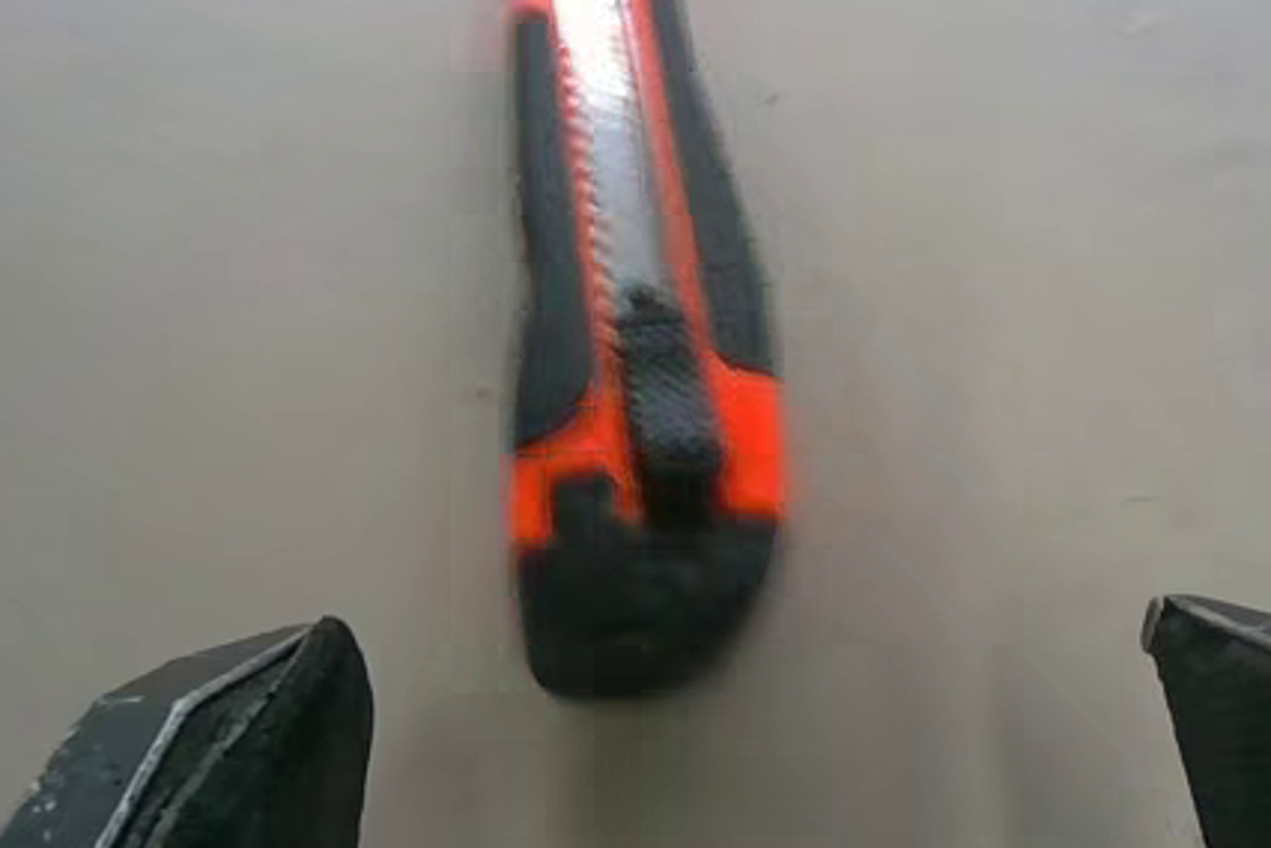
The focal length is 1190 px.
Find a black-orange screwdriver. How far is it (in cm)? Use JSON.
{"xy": [645, 431], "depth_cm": 15.3}
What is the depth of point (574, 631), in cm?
14.5
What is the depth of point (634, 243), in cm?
17.7
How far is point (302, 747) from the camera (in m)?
0.081
